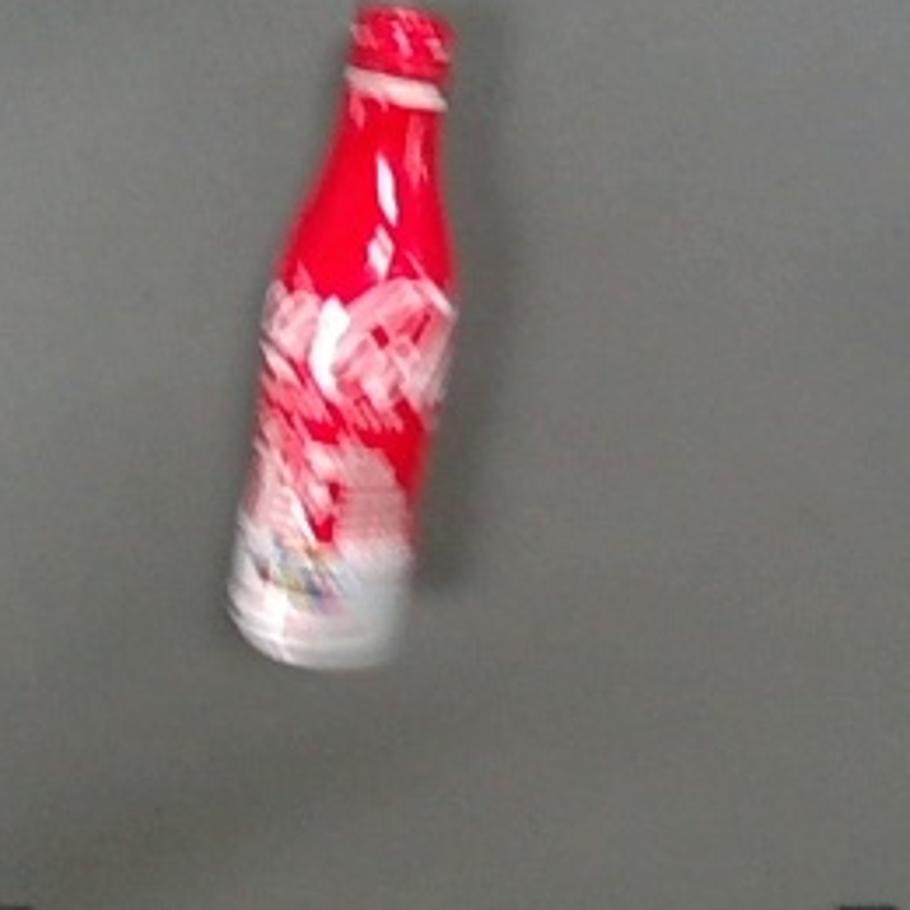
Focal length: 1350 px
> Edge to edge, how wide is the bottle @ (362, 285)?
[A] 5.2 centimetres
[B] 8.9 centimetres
A
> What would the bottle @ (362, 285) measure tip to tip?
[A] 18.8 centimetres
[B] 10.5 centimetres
A
